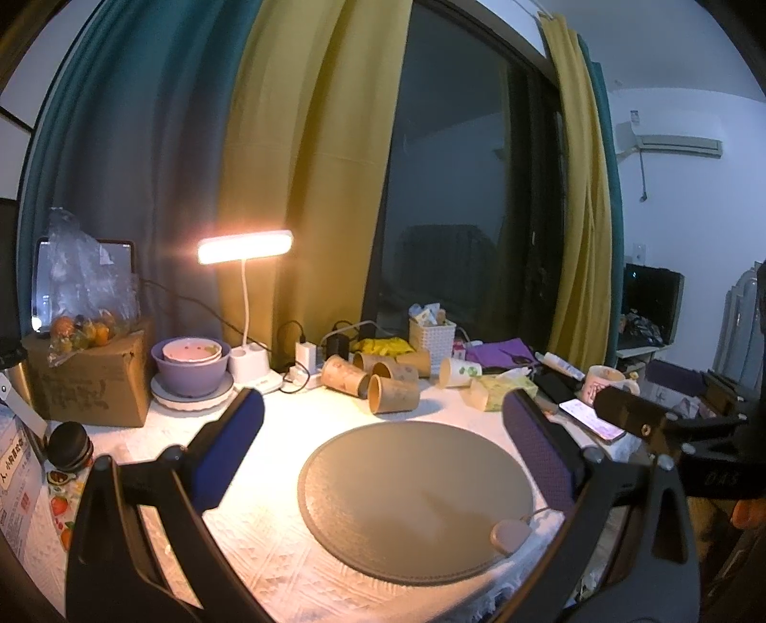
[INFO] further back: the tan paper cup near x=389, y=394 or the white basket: The white basket
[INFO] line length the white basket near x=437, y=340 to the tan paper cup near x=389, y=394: 28 centimetres
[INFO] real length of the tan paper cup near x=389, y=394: 9 centimetres
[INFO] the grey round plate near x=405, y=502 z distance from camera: 30 centimetres
